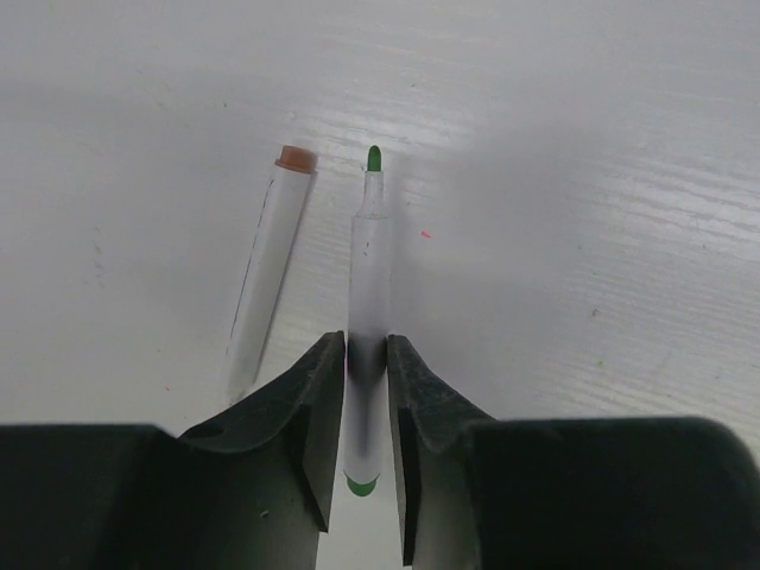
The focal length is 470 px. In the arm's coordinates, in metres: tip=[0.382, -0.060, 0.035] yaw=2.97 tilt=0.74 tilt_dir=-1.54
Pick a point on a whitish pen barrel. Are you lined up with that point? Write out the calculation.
Whitish pen barrel: at (369, 272)
Going straight down, the gripper lands at: (365, 342)
Gap right in the picture ≈ 0.001 m
Gap up in the picture ≈ 0.023 m
Picture right, in the arm's axes = (cos(yaw), sin(yaw)) = (cos(2.97), sin(2.97)) = (-0.985, 0.171)
Picture up, in the arm's axes = (-sin(yaw), cos(yaw)) = (-0.171, -0.985)
Move = gap right * picture right + gap up * picture up = 0.001 * (-0.985, 0.171) + 0.023 * (-0.171, -0.985) = (-0.005, -0.022) m
New position = tip + move = (0.382, -0.060) + (-0.005, -0.022) = (0.377, -0.082) m
Distance to move = sqrt((-0.005)^2 + (-0.022)^2) = 0.023 m
Lined up (within 0.02 m)? 0.023 >= 0.02, so no
